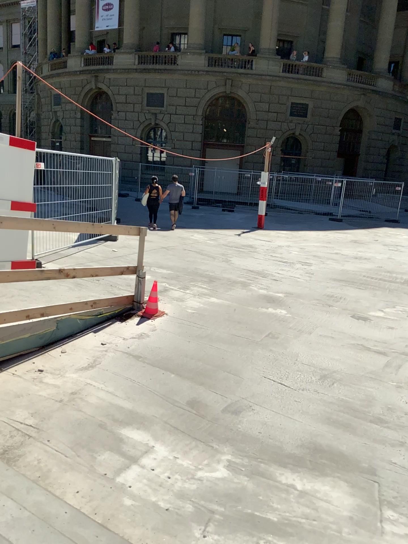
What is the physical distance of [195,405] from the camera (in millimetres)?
3996

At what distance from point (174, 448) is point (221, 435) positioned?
1.33 ft

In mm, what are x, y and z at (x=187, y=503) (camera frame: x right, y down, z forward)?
(-114, 1480, 2871)

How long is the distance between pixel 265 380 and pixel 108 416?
1.61m

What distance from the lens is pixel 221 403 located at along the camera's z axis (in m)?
4.06

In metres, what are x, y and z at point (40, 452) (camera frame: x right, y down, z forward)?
(-1.19, 1.32, 3.27)

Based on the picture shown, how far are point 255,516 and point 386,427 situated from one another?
1610 millimetres

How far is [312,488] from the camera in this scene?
10.2 feet

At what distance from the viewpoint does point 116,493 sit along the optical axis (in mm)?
2930

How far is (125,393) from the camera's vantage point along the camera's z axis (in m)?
4.12

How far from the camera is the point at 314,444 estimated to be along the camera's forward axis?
11.7ft

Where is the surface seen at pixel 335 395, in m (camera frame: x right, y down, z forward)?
(1.25, 1.19, 4.32)

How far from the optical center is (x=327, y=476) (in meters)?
3.22

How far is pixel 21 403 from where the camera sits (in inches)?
153

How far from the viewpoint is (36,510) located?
2529 mm
